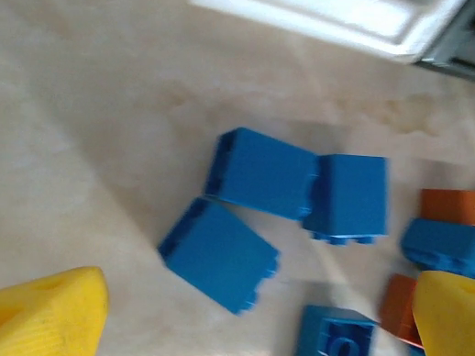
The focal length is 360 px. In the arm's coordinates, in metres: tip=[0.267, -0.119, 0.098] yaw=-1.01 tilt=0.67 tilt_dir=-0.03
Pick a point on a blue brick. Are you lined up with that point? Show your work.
Blue brick: at (334, 336)
Going straight down, the gripper lands at: (205, 253)
Offset right in the picture ≈ 0.068 m
Offset up in the picture ≈ -0.046 m
Picture right, in the arm's axes = (cos(yaw), sin(yaw)) = (cos(-1.01), sin(-1.01)) = (0.532, -0.847)
Picture up, in the arm's axes = (-sin(yaw), cos(yaw)) = (0.847, 0.532)
Move = offset right × picture right + offset up × picture up = 0.068 × (0.532, -0.847) + (-0.046) × (0.847, 0.532) = (-0.003, -0.082) m
Target = tip + move = (0.267, -0.119) + (-0.003, -0.082) = (0.264, -0.201) m
Distance to move = √((-0.003)² + (-0.082)²) = 0.082 m
Lined up (within 0.02 m)? 0.082 ≥ 0.02, so no
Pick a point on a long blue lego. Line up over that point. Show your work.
Long blue lego: at (350, 187)
Going straight down, the gripper lands at: (205, 253)
Offset right in the picture ≈ 0.069 m
Offset up in the picture ≈ 0.027 m
Picture right, in the arm's axes = (cos(yaw), sin(yaw)) = (cos(-1.01), sin(-1.01)) = (0.532, -0.847)
Picture up, in the arm's axes = (-sin(yaw), cos(yaw)) = (0.847, 0.532)
Move = offset right × picture right + offset up × picture up = 0.069 × (0.532, -0.847) + 0.027 × (0.847, 0.532) = (0.060, -0.044) m
Target = tip + move = (0.267, -0.119) + (0.060, -0.044) = (0.327, -0.163) m
Distance to move = √(0.060² + (-0.044)²) = 0.074 m
Lined up before the move (within 0.02 m)? 0.074 ≥ 0.02, so no
